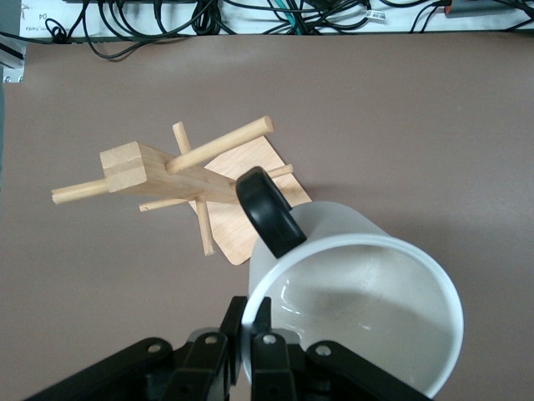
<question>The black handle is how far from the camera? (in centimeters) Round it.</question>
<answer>13cm</answer>
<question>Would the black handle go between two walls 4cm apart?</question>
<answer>Yes</answer>
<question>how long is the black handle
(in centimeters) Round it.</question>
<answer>4cm</answer>
